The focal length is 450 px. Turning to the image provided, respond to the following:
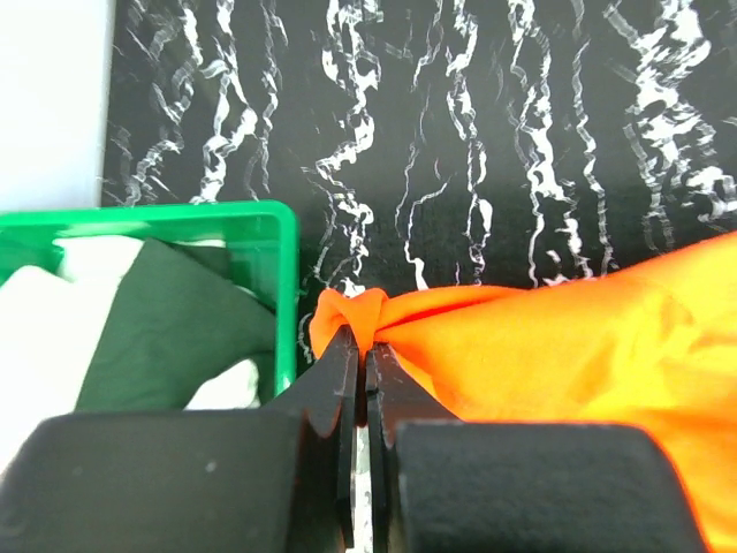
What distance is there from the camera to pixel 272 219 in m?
0.332

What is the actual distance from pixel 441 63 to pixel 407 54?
0.106ft

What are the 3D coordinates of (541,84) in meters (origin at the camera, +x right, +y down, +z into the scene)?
(0.148, -0.169, 0.384)

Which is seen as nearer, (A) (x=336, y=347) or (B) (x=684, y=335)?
(A) (x=336, y=347)

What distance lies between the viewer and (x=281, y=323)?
31.0 centimetres

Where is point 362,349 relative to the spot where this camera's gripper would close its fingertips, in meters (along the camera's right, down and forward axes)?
(0.000, -0.001, -0.030)

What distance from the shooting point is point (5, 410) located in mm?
302

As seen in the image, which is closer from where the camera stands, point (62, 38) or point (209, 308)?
point (209, 308)

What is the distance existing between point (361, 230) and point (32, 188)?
0.283 meters

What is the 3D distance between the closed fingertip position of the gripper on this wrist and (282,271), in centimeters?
17.7

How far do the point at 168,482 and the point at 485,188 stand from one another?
372mm

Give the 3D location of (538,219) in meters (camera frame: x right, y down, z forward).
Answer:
(0.138, -0.050, 0.367)

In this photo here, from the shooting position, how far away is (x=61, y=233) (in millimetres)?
356

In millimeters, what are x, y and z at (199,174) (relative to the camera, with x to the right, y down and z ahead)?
(-152, -95, 399)

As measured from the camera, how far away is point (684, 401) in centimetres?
24.8

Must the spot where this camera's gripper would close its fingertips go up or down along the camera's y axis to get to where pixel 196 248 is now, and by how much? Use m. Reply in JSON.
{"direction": "up", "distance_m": 0.044}

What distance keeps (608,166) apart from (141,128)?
0.414m

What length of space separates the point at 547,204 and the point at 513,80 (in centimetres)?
11.5

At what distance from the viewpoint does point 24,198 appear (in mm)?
372

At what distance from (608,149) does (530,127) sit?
0.067m

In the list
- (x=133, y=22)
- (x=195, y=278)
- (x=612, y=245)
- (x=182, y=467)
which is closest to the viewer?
(x=182, y=467)

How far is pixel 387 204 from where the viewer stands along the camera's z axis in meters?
0.380

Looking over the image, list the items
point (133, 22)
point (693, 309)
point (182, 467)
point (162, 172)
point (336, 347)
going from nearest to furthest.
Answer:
point (182, 467)
point (336, 347)
point (693, 309)
point (162, 172)
point (133, 22)

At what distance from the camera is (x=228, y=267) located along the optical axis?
1.164 ft

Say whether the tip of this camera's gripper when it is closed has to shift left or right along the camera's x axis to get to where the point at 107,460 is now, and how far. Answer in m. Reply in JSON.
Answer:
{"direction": "left", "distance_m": 0.017}

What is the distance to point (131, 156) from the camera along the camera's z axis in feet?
1.337

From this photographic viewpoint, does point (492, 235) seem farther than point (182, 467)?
Yes
